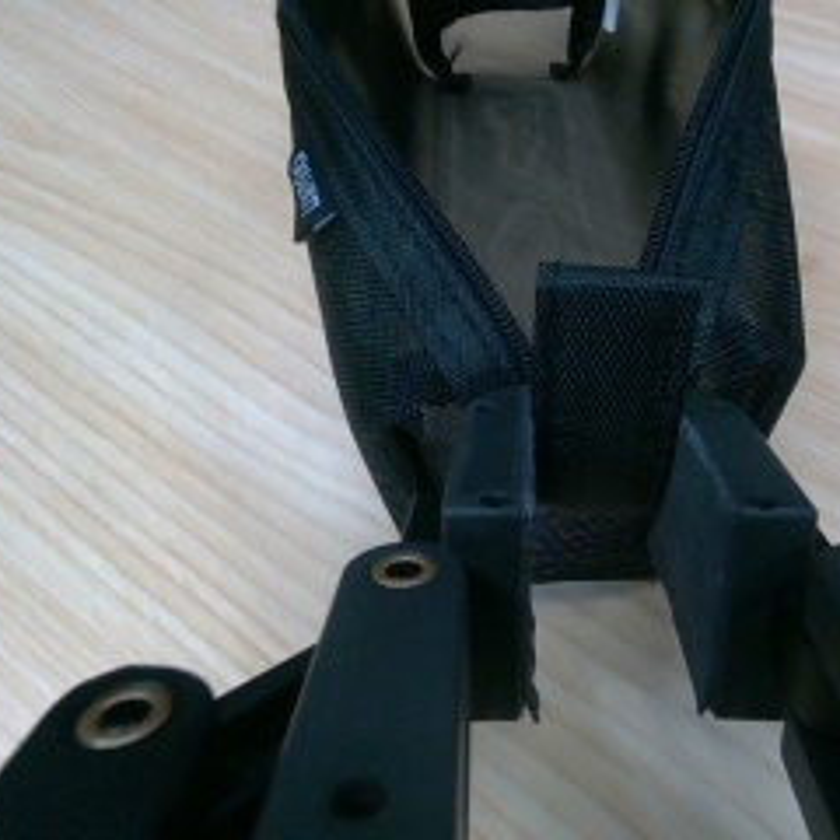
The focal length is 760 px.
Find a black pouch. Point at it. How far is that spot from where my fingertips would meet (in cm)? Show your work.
Where the fingertips would meet: at (580, 463), depth ≈ 11.2 cm
Black pouch: at (544, 222), depth ≈ 21.9 cm
Forward = object depth − fingertip depth = 21.9 − 11.2 = 10.7 cm
Right of the fingertips ≈ -0.2 cm
Down from the fingertips ≈ -6.3 cm
Straight-line distance = √(forward² + right² + down²) = √(10.7² + (-0.2)² + (-6.3)²) = 12.4 cm
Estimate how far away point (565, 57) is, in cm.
26.2
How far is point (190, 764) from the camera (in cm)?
5.4
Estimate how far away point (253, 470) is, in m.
0.172
